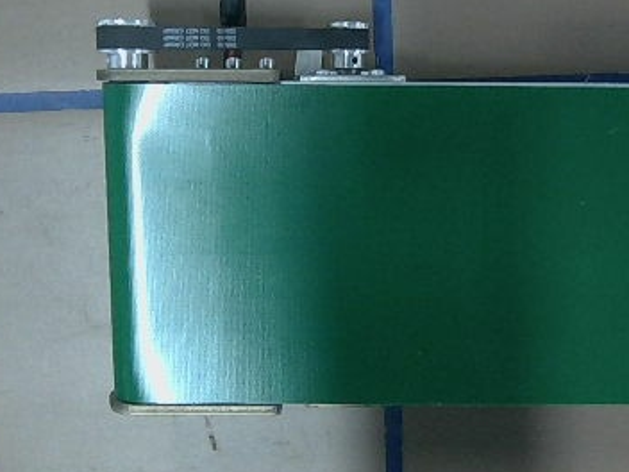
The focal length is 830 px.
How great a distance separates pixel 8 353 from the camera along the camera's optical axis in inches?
18.33

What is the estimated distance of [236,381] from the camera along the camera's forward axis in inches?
15.39

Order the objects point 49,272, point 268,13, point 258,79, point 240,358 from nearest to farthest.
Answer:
point 258,79, point 240,358, point 268,13, point 49,272

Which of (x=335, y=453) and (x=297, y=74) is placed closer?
(x=297, y=74)

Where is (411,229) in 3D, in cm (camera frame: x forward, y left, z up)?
(37.8, -4.5, 0.3)

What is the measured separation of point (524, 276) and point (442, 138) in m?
0.075

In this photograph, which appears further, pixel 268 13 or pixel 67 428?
pixel 67 428

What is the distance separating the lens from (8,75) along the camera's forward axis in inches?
17.07

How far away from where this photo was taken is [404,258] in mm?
381

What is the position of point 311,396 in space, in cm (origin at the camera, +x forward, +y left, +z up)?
(39.2, 0.1, -7.5)

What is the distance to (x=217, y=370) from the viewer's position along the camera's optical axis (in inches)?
15.35

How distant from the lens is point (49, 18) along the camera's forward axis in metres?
0.427

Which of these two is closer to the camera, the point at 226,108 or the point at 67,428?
the point at 226,108

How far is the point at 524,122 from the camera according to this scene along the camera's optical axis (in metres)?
0.369

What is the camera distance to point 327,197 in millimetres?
375

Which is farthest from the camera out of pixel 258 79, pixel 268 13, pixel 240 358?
pixel 268 13

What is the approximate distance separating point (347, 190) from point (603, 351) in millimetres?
142

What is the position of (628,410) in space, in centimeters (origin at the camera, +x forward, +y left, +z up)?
(47.3, -17.8, -9.9)

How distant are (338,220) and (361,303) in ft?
0.131

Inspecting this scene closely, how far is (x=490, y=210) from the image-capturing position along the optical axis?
14.84 inches

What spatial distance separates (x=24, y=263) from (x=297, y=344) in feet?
0.552

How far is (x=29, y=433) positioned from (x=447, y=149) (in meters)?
0.287

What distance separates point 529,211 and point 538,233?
0.036 feet
